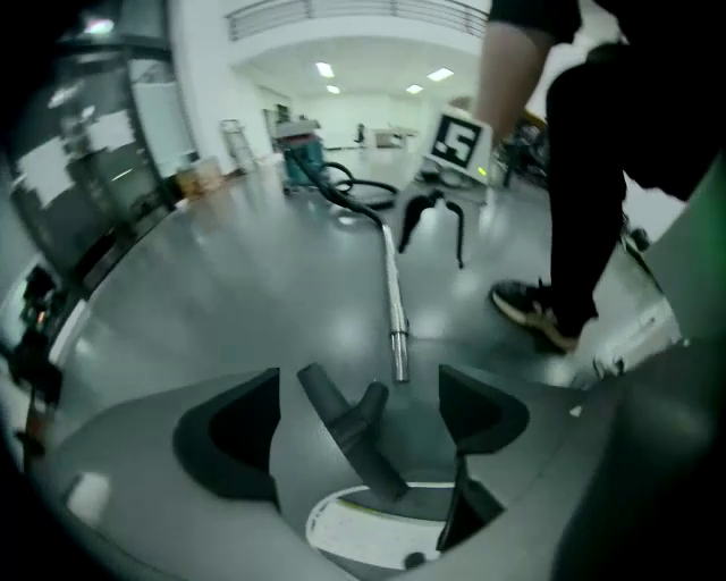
Find the metal wand and give the pixel.
column 394, row 306

Tell me the distance from the viewpoint to point column 499, row 348. Report lengths in centimeters. Just the number.
33.7

Find a dark grey floor. Give the pixel, then the depth in centimeters.
column 228, row 296, 46.7 centimetres

